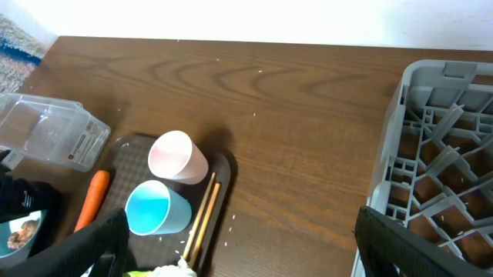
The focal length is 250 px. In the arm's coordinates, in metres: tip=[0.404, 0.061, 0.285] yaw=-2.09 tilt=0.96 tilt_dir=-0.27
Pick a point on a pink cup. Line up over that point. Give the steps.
Pink cup: pixel (177, 161)
Where the gripper would land: (314, 258)
Error right in the picture ≈ -0.195 m
Error up in the picture ≈ 0.141 m
Picture right, in the arm's axes = (cos(yaw), sin(yaw)) = (cos(-2.09), sin(-2.09)) = (-0.496, -0.868)
Picture up, in the arm's axes = (-sin(yaw), cos(yaw)) = (0.868, -0.496)
Move = error right · picture right + error up · picture up = -0.195 · (-0.496, -0.868) + 0.141 · (0.868, -0.496) = (0.219, 0.099) m
New position = tip + move = (0.404, 0.061) + (0.219, 0.099) = (0.623, 0.160) m
Distance to move = √(0.219² + 0.099²) = 0.240 m
Lined up before the move (within 0.02 m)? 0.240 ≥ 0.02, so no
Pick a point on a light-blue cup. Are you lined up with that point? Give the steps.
Light-blue cup: pixel (158, 210)
Where the gripper would land: (314, 258)
Error right in the picture ≈ -0.234 m
Error up in the picture ≈ 0.069 m
Picture right, in the arm's axes = (cos(yaw), sin(yaw)) = (cos(-2.09), sin(-2.09)) = (-0.496, -0.868)
Picture up, in the arm's axes = (-sin(yaw), cos(yaw)) = (0.868, -0.496)
Move = error right · picture right + error up · picture up = -0.234 · (-0.496, -0.868) + 0.069 · (0.868, -0.496) = (0.176, 0.169) m
New position = tip + move = (0.404, 0.061) + (0.176, 0.169) = (0.580, 0.230) m
Distance to move = √(0.176² + 0.169²) = 0.244 m
Lined up (within 0.02 m)? 0.244 ≥ 0.02, so no
